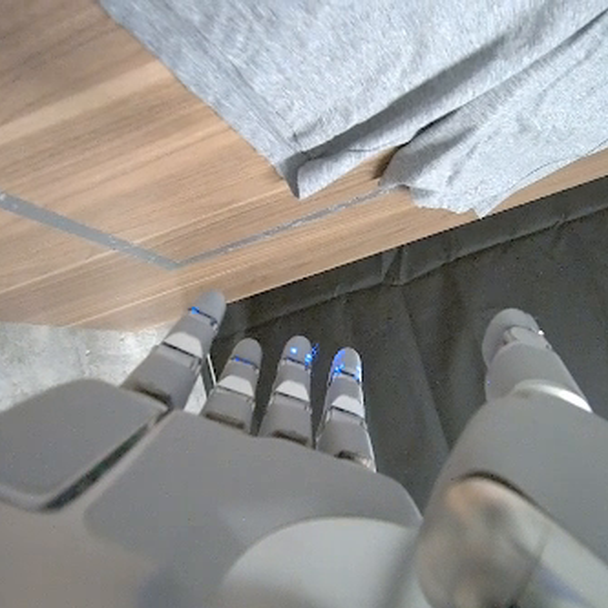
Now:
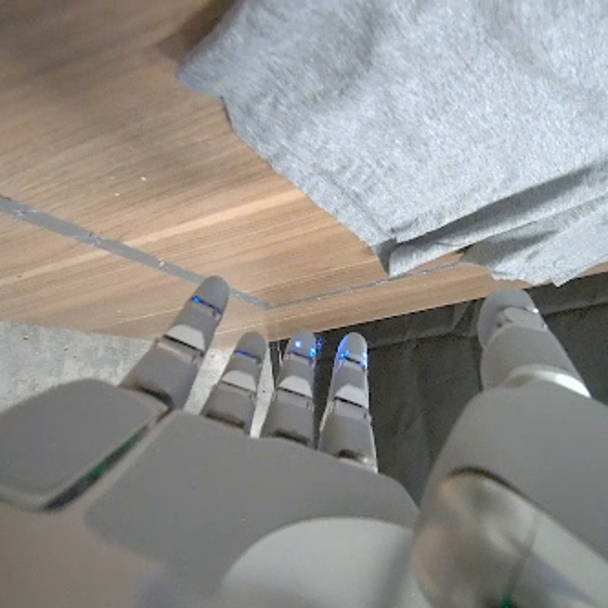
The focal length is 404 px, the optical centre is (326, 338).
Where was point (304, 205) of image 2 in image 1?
[173, 92]
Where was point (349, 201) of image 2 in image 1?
[231, 85]
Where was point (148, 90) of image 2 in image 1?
out of view
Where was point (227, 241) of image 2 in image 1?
[85, 158]
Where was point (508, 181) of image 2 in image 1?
[418, 57]
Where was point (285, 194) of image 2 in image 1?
[142, 71]
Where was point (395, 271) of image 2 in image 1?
[305, 192]
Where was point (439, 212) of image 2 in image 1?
[345, 107]
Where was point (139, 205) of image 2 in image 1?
out of view
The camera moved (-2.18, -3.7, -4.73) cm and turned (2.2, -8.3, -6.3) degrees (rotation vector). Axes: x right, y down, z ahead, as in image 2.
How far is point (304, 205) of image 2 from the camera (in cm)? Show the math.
In image 1: (173, 92)
Lens distortion: small, but non-square pixels can throw off triangulation
Depth ~ 28.7 cm
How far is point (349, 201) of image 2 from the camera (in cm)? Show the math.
In image 1: (231, 85)
Lens distortion: small, but non-square pixels can throw off triangulation
Depth ~ 28.3 cm
